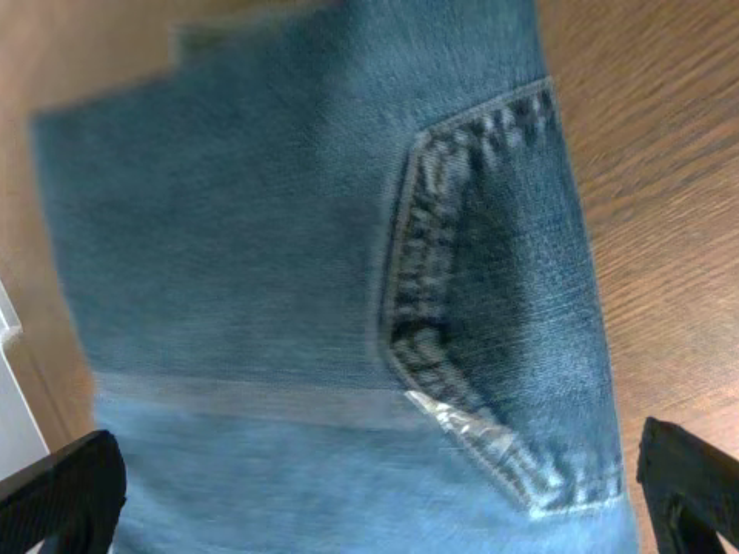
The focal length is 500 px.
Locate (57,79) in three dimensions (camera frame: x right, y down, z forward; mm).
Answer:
(-198, -126, 311)

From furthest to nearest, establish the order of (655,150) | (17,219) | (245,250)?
(17,219), (245,250), (655,150)

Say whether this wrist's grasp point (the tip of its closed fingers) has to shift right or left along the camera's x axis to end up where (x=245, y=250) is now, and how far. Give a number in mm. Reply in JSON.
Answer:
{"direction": "left", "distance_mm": 60}

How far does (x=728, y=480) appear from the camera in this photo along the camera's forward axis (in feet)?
0.239

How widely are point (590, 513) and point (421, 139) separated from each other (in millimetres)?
172

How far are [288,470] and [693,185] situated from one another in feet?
0.713

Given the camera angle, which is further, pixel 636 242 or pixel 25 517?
pixel 636 242

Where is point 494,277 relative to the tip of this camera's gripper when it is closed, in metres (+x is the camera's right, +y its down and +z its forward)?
(0.054, -0.034, 0.116)

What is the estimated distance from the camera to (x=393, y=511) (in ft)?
0.766

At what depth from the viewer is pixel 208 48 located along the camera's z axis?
263mm

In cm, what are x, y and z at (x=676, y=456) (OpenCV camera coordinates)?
(4.9, 2.9, 8.1)

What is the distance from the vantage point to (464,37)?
209 millimetres

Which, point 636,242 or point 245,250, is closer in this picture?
point 636,242

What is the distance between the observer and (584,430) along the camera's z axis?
205 millimetres

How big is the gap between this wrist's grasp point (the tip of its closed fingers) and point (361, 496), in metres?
0.159

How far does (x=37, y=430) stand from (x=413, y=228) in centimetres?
31.1

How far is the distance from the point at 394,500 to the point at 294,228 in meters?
0.136

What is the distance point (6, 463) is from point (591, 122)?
0.425 m

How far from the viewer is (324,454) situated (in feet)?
0.795

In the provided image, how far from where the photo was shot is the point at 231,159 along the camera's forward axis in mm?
252

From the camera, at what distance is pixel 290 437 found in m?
0.248

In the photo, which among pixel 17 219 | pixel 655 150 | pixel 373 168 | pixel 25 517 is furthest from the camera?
pixel 17 219

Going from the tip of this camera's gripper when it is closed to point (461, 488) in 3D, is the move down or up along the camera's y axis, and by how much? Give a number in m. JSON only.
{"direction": "down", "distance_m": 0.060}

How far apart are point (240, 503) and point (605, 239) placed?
0.723ft

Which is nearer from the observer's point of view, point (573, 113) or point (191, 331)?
point (573, 113)

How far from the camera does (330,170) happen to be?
0.231m

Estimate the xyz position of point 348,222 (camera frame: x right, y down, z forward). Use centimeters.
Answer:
(-1.0, -2.5, 22.9)
